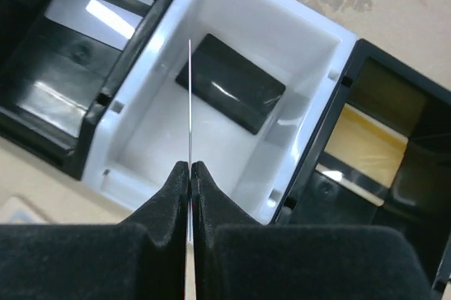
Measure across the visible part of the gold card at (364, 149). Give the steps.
Physical size ≈ 4.9 cm
Opposite edges: (354, 168), (380, 123)
Size in the image = √((380 − 354)² + (168 − 123)²) = 52 px
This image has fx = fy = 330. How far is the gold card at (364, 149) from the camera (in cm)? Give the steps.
Distance = focal length × physical size / size in the image = 330 × 4.9 / 52 = 31.1 cm
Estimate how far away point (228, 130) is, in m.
0.279
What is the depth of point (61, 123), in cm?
26.5
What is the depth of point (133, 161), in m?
0.267
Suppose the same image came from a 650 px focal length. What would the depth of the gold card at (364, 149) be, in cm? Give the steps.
Distance = focal length × physical size / size in the image = 650 × 4.9 / 52 = 61.3 cm
